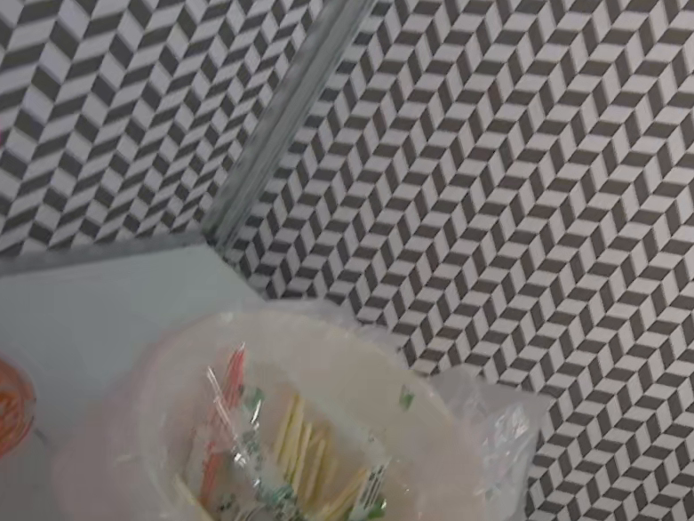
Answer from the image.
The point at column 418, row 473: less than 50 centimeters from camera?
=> yes
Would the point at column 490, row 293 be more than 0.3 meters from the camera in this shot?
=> yes
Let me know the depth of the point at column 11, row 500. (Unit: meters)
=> 0.519
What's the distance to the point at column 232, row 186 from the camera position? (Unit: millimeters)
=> 828
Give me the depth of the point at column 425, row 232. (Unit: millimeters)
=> 733
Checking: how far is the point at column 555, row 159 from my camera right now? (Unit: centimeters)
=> 63.7
